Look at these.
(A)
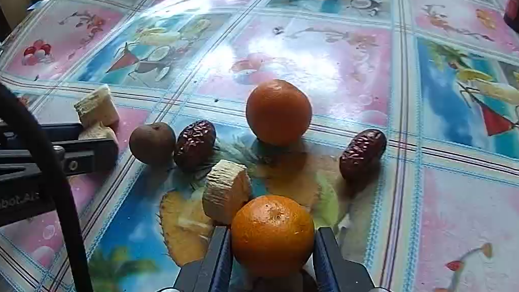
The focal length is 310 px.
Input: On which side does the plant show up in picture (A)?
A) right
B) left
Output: B
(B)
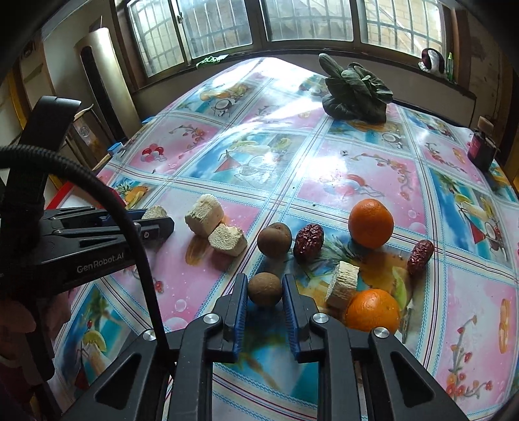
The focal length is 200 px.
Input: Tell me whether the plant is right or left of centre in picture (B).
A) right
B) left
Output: A
